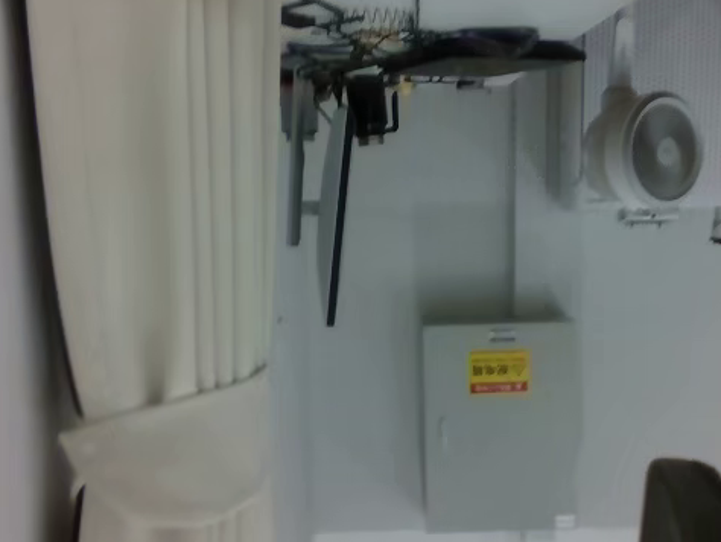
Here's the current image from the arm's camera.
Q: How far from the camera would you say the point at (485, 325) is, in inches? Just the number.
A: 83.3
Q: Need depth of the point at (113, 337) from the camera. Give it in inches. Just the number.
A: 25.7
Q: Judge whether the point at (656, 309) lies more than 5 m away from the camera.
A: No
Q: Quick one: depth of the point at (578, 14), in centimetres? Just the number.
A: 105.5
